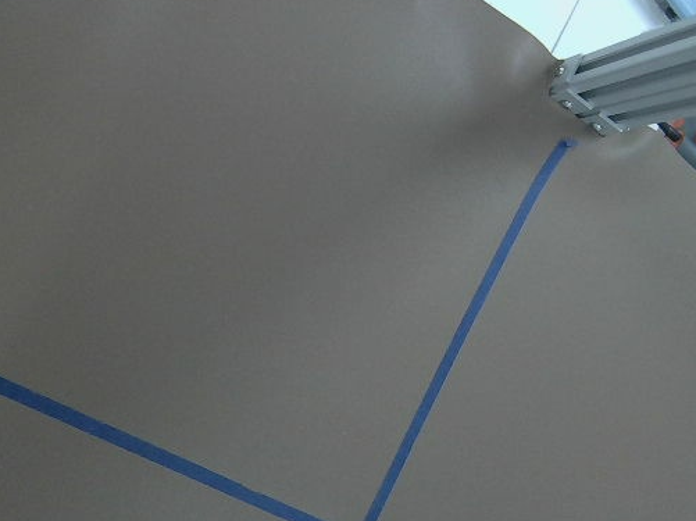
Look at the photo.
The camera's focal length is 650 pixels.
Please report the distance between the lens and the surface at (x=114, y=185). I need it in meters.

I'd estimate 0.411 meters.

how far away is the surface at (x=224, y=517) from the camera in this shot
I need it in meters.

About 0.444 meters.

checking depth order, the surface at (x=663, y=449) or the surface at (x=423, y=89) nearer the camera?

The surface at (x=423, y=89) is closer to the camera.

